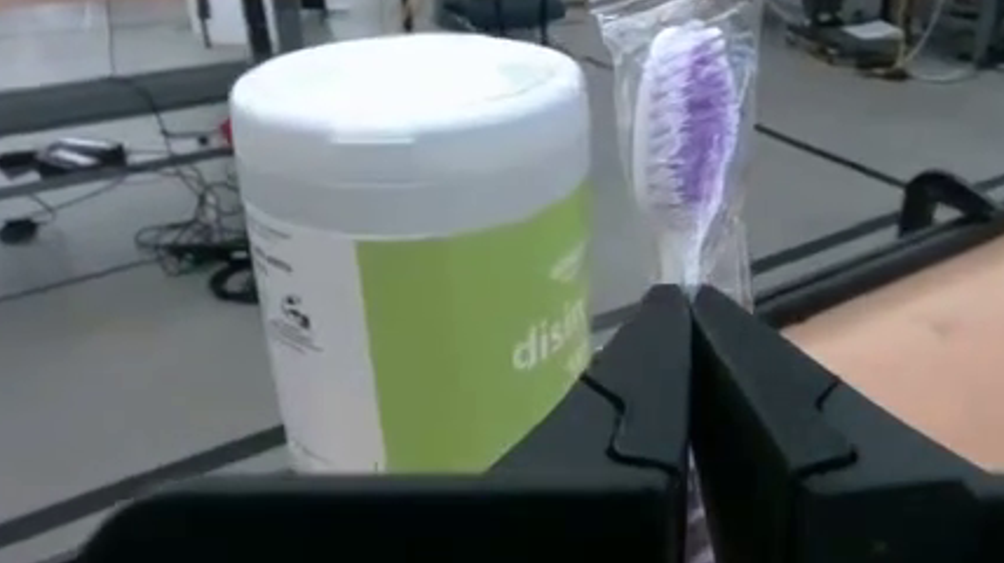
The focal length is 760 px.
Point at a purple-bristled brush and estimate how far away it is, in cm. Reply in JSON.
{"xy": [688, 97], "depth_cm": 10.8}
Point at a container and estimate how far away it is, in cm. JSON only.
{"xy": [411, 144], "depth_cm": 19.0}
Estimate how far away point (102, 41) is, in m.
3.363
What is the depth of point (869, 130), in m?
3.396
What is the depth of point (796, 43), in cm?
490.1
